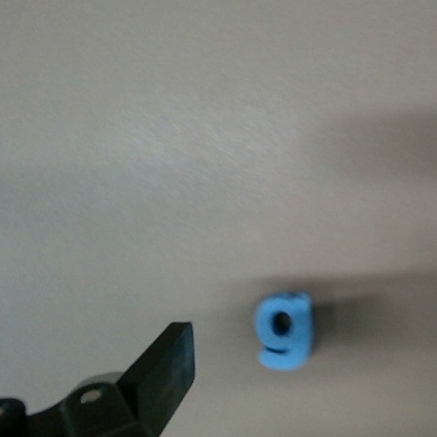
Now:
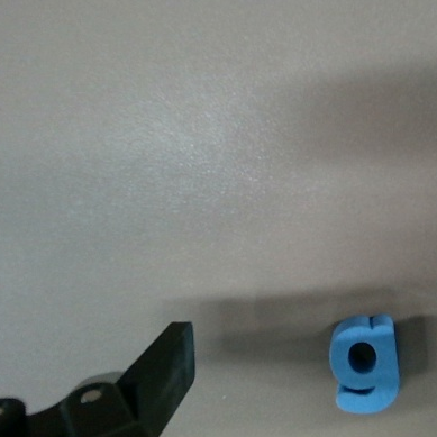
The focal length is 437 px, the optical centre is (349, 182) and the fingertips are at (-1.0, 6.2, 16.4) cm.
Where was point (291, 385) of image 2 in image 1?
[226, 344]
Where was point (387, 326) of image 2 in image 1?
[302, 300]
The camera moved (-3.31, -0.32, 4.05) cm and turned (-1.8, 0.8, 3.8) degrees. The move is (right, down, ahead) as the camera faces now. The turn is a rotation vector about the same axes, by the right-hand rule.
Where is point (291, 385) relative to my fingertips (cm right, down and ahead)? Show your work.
In image 1: (226, 344)
Lens distortion: small
Without the rotation = (226, 344) rotated by (1.8, -0.8, -3.8) degrees = (231, 337)
Disparity in x = 231 - 291 = -60 px
Pixels from centre = 231 - 349 = -118 px
Depth = (focal length * move right - pixels from centre * move ahead) / disparity = (437 * (-3.31) - (-118) * 4.05) / (-60) = (-1446.47 - (-477.9)) / (-60) = -968.57 / (-60) = 16.1 cm
Right of the camera = (x - centre x) * depth / focal length = (291 - 349) * 16.1 / 437 = -2.1 cm
Down from the camera = (y - centre y) * depth / focal length = (385 - 182) * 16.1 / 437 = 7.5 cm
Offset = (right, down, depth) - fingertips = (-2.1, 7.5, 16.1) - (-1.0, 6.2, 16.4) = (-1.1, 1.3, -0.3) cm
Would the fingertips close on that exact spot? maybe
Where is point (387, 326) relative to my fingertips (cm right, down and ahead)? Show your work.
In image 1: (302, 300)
Lens distortion: small
Without the rotation = (302, 300) rotated by (1.8, -0.8, -3.8) degrees = (304, 289)
Disparity in x = 304 - 387 = -83 px
Pixels from centre = 304 - 349 = -45 px
Depth = (focal length * move right - pixels from centre * move ahead) / disparity = (437 * (-3.31) - (-45) * 4.05) / (-83) = (-1446.47 - (-182.25)) / (-83) = -1264.22 / (-83) = 15.2 cm
Right of the camera = (x - centre x) * depth / focal length = (387 - 349) * 15.2 / 437 = 1.3 cm
Down from the camera = (y - centre y) * depth / focal length = (326 - 182) * 15.2 / 437 = 5.0 cm
Offset = (right, down, depth) - fingertips = (1.3, 5.0, 15.2) - (-1.0, 6.2, 16.4) = (2.3, -1.2, -1.2) cm
Would the fingertips close on that exact spot? maybe
